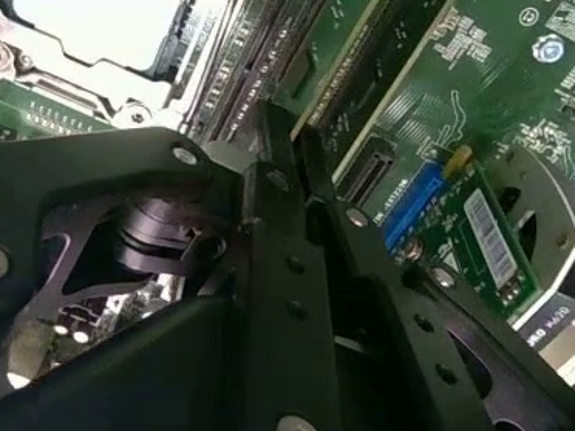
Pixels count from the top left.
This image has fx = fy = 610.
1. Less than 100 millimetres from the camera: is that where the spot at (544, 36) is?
no
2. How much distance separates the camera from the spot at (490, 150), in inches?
7.7 inches from the camera.
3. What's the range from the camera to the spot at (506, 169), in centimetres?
The camera is 16.7 centimetres from the spot at (506, 169).
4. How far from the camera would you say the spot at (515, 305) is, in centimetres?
13.9 centimetres.
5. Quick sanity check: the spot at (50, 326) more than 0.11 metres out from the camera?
yes
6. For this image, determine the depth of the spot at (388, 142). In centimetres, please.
Around 19.4 centimetres.
